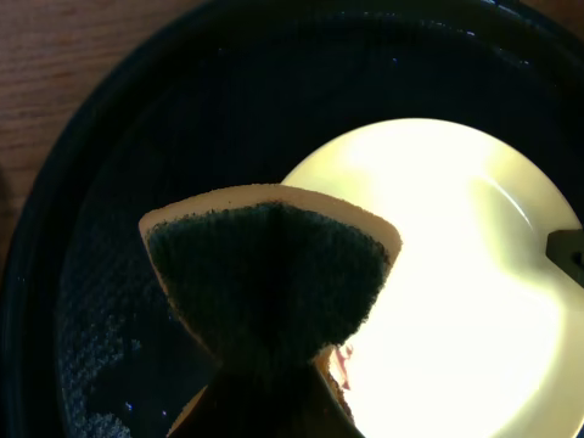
Q1. What's the 3D distance the sponge at x=267, y=274 to the spot at pixel x=135, y=139? (in inches) Just the number.
A1. 5.6

Q2. Need the closer of the sponge at x=267, y=274 and the spot at pixel x=135, y=139 to the camera.
A2. sponge at x=267, y=274

Q3. Given the spot at pixel x=209, y=248 and the spot at pixel x=420, y=287, return the one closer to the camera.
A3. spot at pixel x=209, y=248

Q4. Tell me the distance from the camera to the spot at pixel x=336, y=125. (in inches) Just the number.
A4. 8.4

Q5. Give an estimate of the distance between the spot at pixel x=209, y=248 and the spot at pixel x=123, y=380. (in inches) Just the number.
A5. 5.4

